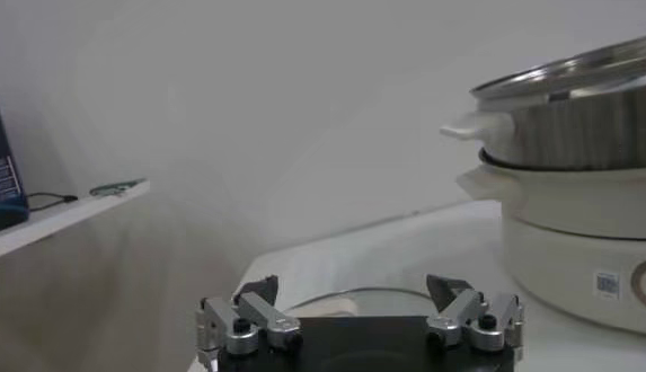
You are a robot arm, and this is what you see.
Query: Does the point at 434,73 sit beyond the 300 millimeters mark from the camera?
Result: yes
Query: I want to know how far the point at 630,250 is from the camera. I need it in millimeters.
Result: About 269 millimeters.
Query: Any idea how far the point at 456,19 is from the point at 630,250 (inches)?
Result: About 19.4 inches apart.
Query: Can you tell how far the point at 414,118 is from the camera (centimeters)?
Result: Depth: 67.6 centimeters.
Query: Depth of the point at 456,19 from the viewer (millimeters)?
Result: 631 millimeters, roughly.
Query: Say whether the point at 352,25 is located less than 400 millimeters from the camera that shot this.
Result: no
